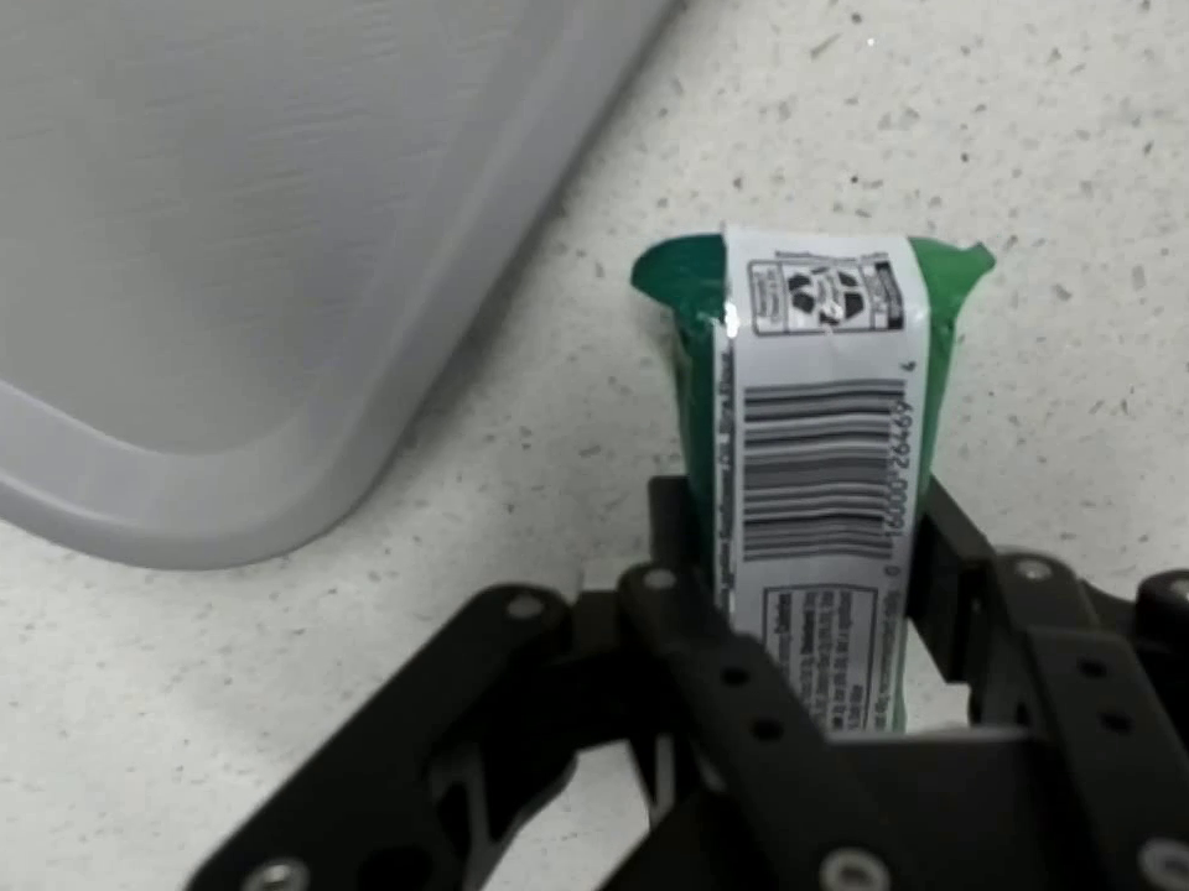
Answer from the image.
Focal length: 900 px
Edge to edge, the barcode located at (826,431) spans 2.6 centimeters.
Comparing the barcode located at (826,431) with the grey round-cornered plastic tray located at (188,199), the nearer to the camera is the barcode.
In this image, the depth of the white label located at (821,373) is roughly 13.4 centimeters.
